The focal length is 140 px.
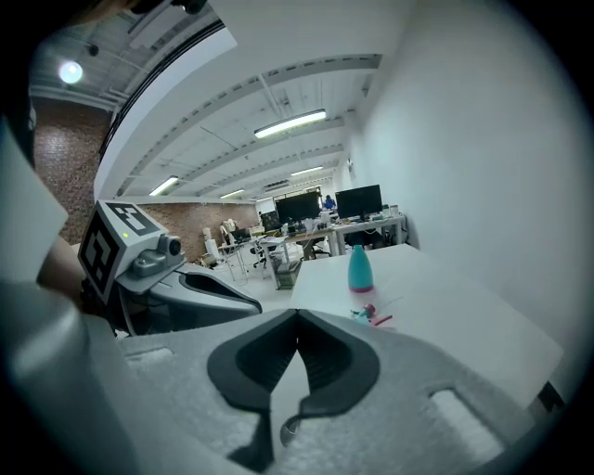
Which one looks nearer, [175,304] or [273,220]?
[175,304]

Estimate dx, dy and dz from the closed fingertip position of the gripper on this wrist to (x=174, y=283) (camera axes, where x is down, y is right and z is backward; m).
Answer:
(-0.008, -0.115, -0.003)

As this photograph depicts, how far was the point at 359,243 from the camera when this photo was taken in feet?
6.071

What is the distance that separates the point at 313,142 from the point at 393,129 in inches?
98.44

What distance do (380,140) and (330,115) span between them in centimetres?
129.7

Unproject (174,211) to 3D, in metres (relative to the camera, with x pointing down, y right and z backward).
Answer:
(-0.763, -3.615, -3.306)

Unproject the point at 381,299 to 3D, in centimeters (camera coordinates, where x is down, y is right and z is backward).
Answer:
(17.0, 23.3, -34.3)

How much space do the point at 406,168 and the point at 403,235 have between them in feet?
2.664

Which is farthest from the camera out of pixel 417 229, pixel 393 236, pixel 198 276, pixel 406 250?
pixel 393 236

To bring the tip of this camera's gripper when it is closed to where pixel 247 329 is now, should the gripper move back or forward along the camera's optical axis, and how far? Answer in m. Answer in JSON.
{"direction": "back", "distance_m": 0.035}

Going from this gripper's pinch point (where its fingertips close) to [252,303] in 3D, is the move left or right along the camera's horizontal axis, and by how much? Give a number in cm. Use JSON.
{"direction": "left", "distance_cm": 4.2}

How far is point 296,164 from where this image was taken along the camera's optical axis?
4101 millimetres

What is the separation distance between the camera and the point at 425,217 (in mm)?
1156

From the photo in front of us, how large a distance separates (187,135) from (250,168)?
233.3 centimetres

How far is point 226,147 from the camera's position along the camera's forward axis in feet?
8.141

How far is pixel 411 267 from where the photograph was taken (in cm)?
44.0

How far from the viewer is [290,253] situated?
3.260 metres

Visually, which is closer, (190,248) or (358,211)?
(358,211)

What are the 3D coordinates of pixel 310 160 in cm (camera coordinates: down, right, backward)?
(-240.8, 38.2, -407.7)

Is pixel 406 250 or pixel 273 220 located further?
pixel 273 220

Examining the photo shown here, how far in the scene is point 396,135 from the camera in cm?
122.4

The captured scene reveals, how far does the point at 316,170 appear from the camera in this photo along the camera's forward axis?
4.212 metres

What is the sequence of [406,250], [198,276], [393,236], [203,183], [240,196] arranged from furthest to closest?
[240,196], [203,183], [393,236], [406,250], [198,276]

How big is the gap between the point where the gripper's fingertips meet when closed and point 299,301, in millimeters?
350

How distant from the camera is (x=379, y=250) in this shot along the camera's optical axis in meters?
0.673

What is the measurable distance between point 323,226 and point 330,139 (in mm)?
2986

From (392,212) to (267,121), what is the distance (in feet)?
8.132
